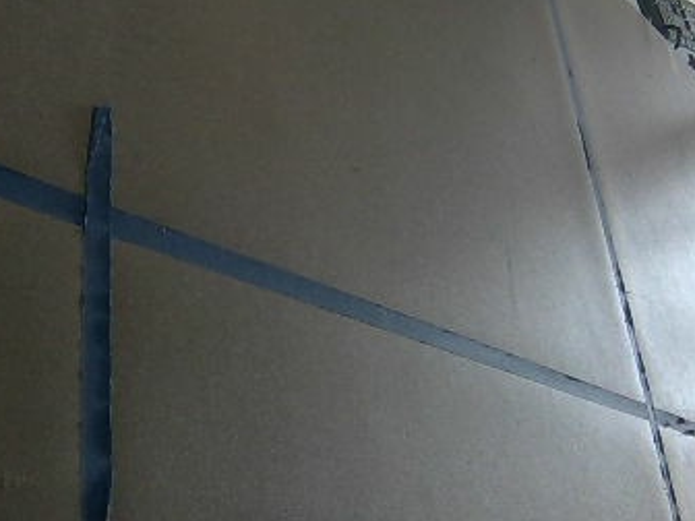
Which sits in front relative to the camera, the spot at pixel 522,110 or the spot at pixel 73,236?
Options: the spot at pixel 522,110 | the spot at pixel 73,236
the spot at pixel 73,236
Of the two, the spot at pixel 164,335 and the spot at pixel 530,120, which is closest to the camera?
Options: the spot at pixel 530,120 | the spot at pixel 164,335
the spot at pixel 164,335
Please report the distance between the lens and the spot at pixel 418,209.
Options: 71.3 centimetres | 43.3 centimetres | 26.3 centimetres | 16.0 centimetres
43.3 centimetres
